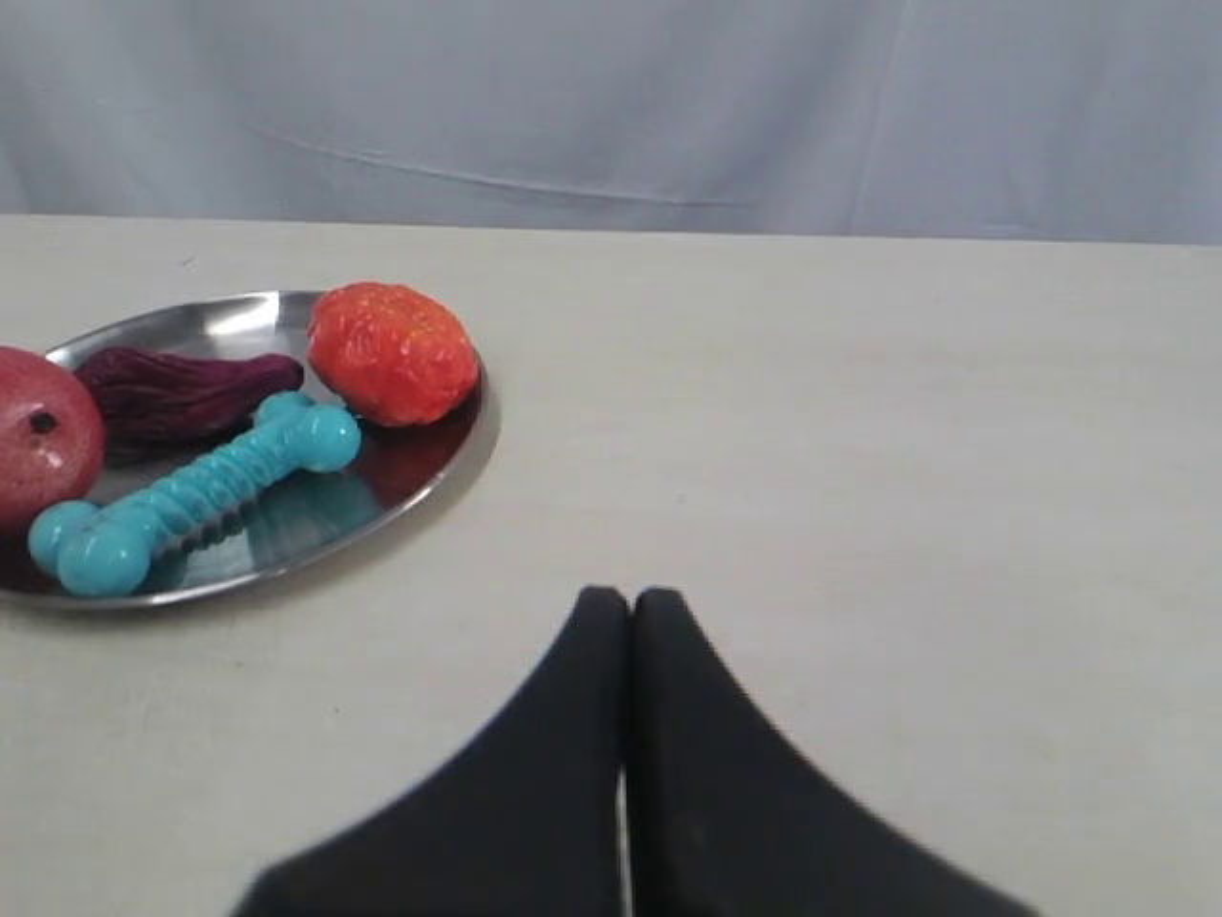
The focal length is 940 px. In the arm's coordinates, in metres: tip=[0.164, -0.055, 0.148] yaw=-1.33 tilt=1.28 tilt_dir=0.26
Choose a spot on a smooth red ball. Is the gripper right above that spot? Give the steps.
Smooth red ball: pixel (41, 436)
Spot straight below the gripper: below the picture
Gap right in the picture ≈ -0.246 m
Gap up in the picture ≈ 0.242 m
Picture right, in the arm's axes = (cos(yaw), sin(yaw)) = (cos(-1.33), sin(-1.33)) = (0.238, -0.971)
Picture up, in the arm's axes = (-sin(yaw), cos(yaw)) = (0.971, 0.238)
Move = gap right × picture right + gap up × picture up = -0.246 × (0.238, -0.971) + 0.242 × (0.971, 0.238) = (0.176, 0.296) m
Goal = tip + move = (0.164, -0.055) + (0.176, 0.296) = (0.340, 0.241) m
Length of the move = √(0.176² + 0.296²) = 0.344 m
Lined up (within 0.02 m)? 0.344 ≥ 0.02, so no
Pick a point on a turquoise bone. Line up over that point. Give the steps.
Turquoise bone: pixel (195, 491)
Spot straight below the gripper: below the picture
Gap right in the picture ≈ -0.187 m
Gap up in the picture ≈ 0.232 m
Picture right, in the arm's axes = (cos(yaw), sin(yaw)) = (cos(-1.33), sin(-1.33)) = (0.238, -0.971)
Picture up, in the arm's axes = (-sin(yaw), cos(yaw)) = (0.971, 0.238)
Move = gap right × picture right + gap up × picture up = -0.187 × (0.238, -0.971) + 0.232 × (0.971, 0.238) = (0.181, 0.237) m
Goal = tip + move = (0.164, -0.055) + (0.181, 0.237) = (0.345, 0.182) m
Length of the move = √(0.181² + 0.237²) = 0.298 m
Lined up before moving (within 0.02 m)? 0.298 ≥ 0.02, so no
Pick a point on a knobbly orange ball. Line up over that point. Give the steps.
Knobbly orange ball: pixel (390, 352)
Spot straight below the gripper: below the picture
Gap right in the picture ≈ -0.115 m
Gap up in the picture ≈ 0.315 m
Picture right, in the arm's axes = (cos(yaw), sin(yaw)) = (cos(-1.33), sin(-1.33)) = (0.238, -0.971)
Picture up, in the arm's axes = (-sin(yaw), cos(yaw)) = (0.971, 0.238)
Move = gap right × picture right + gap up × picture up = -0.115 × (0.238, -0.971) + 0.315 × (0.971, 0.238) = (0.278, 0.187) m
Goal = tip + move = (0.164, -0.055) + (0.278, 0.187) = (0.442, 0.132) m
Length of the move = √(0.278² + 0.187²) = 0.335 m
Lined up before moving (within 0.02 m)? 0.335 ≥ 0.02, so no
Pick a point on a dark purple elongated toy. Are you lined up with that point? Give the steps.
Dark purple elongated toy: pixel (182, 383)
Spot straight below the gripper: below the picture
Gap right in the picture ≈ -0.215 m
Gap up in the picture ≈ 0.305 m
Picture right, in the arm's axes = (cos(yaw), sin(yaw)) = (cos(-1.33), sin(-1.33)) = (0.238, -0.971)
Picture up, in the arm's axes = (-sin(yaw), cos(yaw)) = (0.971, 0.238)
Move = gap right × picture right + gap up × picture up = -0.215 × (0.238, -0.971) + 0.305 × (0.971, 0.238) = (0.245, 0.281) m
Goal = tip + move = (0.164, -0.055) + (0.245, 0.281) = (0.409, 0.226) m
Length of the move = √(0.245² + 0.281²) = 0.373 m
Lined up (within 0.02 m)? 0.373 ≥ 0.02, so no
